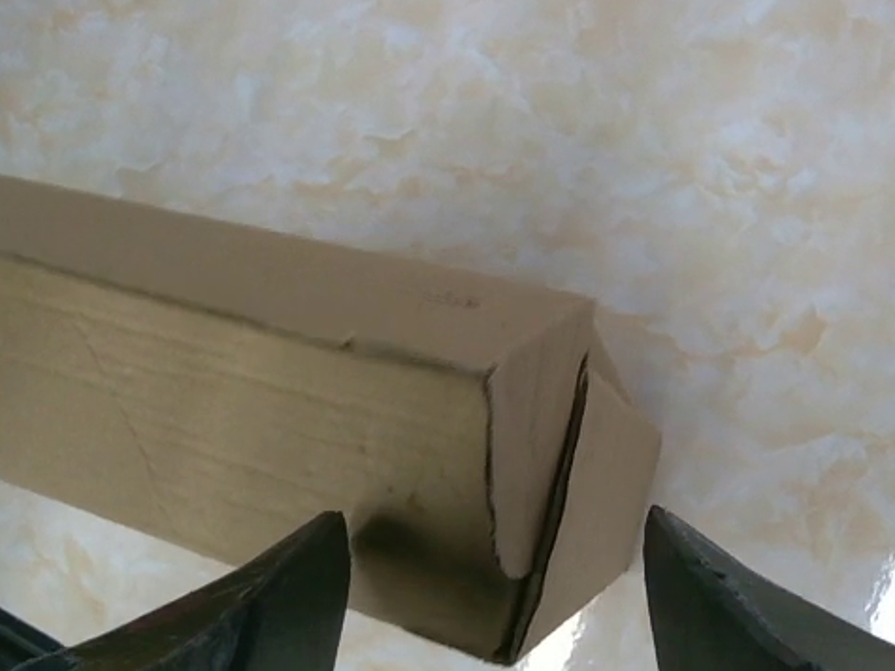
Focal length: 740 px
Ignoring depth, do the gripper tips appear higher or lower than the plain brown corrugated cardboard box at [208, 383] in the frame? Lower.
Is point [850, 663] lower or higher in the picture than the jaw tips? Lower.
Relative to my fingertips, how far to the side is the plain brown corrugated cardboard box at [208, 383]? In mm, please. Left 61 mm.
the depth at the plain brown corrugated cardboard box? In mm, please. 154 mm.
